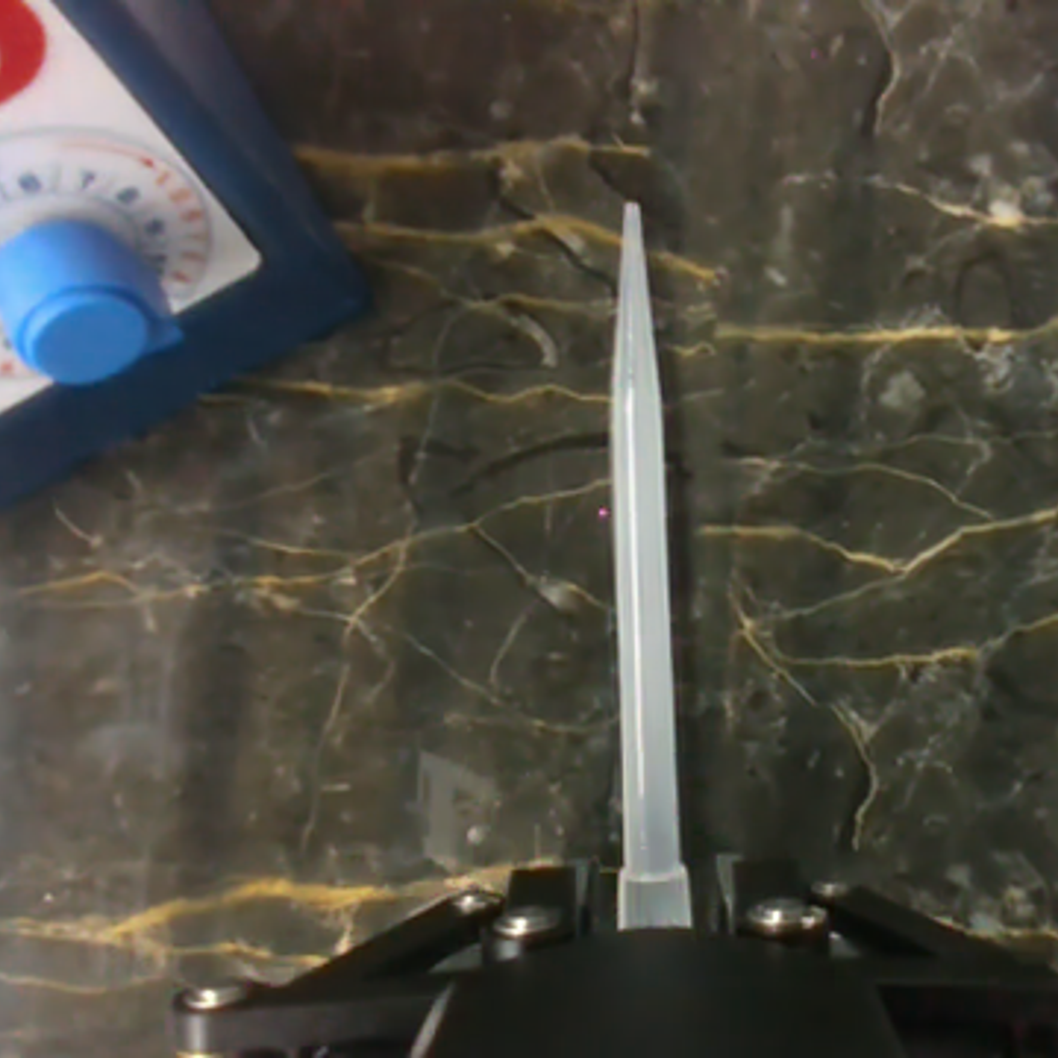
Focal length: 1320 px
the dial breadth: 2.2 cm
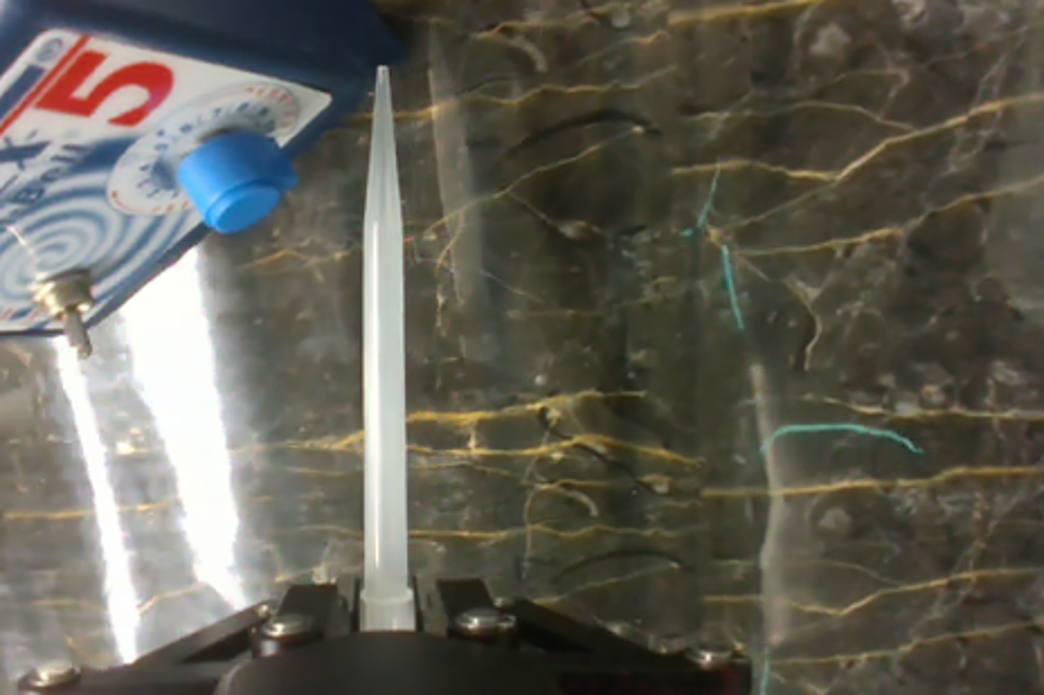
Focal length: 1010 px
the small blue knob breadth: 2.5 cm
